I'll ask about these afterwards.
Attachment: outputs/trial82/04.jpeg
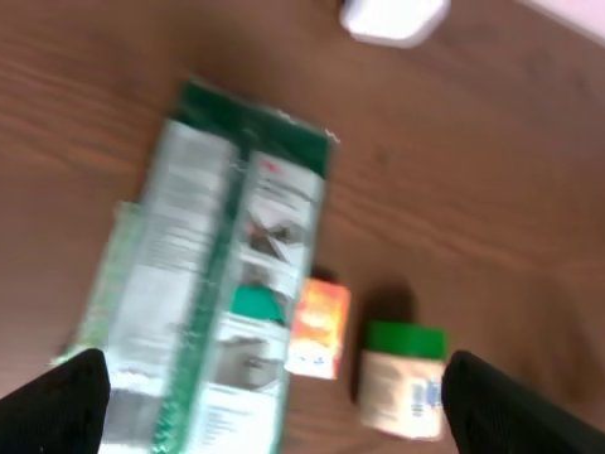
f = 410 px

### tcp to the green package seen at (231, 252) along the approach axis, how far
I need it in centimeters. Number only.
19.2

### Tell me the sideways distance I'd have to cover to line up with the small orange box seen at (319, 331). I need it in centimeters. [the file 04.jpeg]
right by 3.8

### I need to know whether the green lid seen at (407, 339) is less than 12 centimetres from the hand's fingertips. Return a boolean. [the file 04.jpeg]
false

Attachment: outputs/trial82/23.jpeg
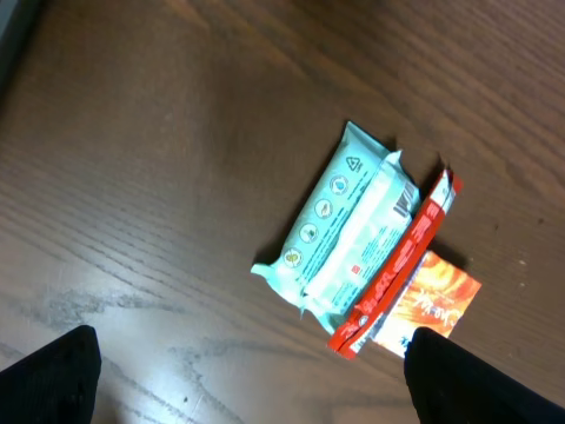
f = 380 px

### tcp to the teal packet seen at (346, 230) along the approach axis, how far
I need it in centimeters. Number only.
15.1

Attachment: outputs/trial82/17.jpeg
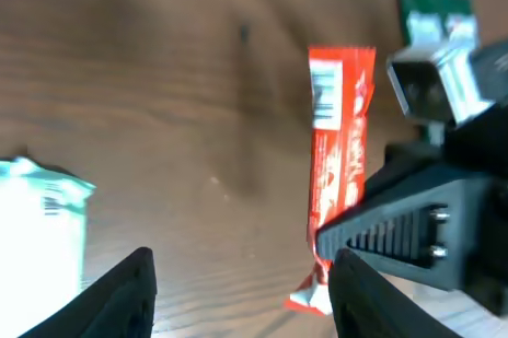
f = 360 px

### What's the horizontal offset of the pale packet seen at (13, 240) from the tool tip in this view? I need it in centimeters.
left by 14.3

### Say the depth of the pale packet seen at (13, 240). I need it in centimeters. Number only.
22.3

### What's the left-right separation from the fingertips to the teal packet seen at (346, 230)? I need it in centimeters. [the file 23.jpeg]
right by 6.4

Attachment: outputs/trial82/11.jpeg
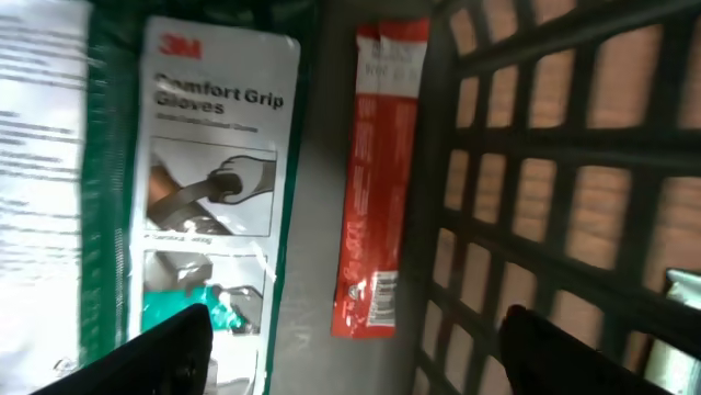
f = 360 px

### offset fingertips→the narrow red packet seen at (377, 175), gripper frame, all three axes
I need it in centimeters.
right by 1.3, up by 0.6, forward by 9.0

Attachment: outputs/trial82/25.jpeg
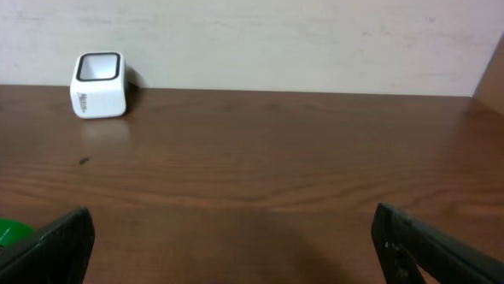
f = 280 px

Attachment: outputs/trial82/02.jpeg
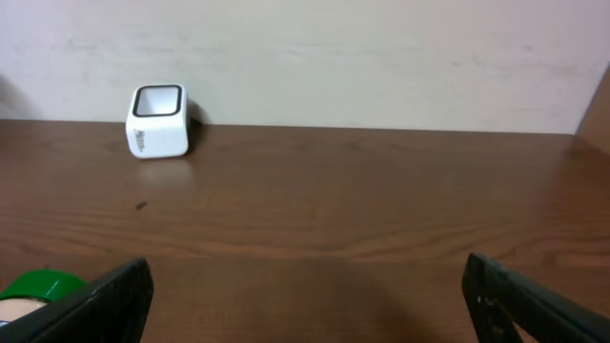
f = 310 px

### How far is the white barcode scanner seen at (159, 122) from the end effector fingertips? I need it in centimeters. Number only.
44.4

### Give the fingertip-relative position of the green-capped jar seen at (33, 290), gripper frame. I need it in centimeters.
left by 18.1, down by 8.8, forward by 8.1

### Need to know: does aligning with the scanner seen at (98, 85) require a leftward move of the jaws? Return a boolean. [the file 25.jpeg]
true

